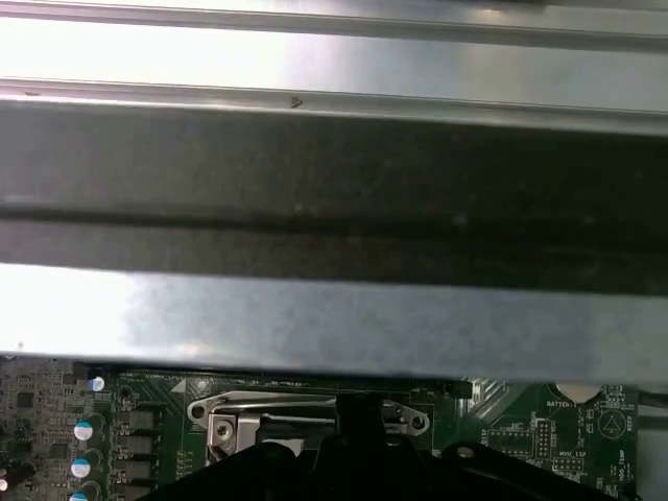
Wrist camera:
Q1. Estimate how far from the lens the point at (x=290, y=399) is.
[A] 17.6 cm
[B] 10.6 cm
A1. A

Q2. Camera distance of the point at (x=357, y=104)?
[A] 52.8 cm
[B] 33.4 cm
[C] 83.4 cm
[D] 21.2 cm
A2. D

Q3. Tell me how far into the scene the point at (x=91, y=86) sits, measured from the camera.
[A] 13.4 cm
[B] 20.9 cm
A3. B

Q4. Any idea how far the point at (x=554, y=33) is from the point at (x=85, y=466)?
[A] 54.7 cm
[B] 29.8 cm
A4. B

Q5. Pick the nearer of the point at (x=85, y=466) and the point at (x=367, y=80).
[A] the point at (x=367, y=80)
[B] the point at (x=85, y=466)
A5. B

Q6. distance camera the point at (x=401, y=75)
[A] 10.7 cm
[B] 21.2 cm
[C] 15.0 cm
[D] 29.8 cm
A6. B

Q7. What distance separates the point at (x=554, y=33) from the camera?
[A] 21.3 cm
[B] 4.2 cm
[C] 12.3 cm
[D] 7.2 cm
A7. A

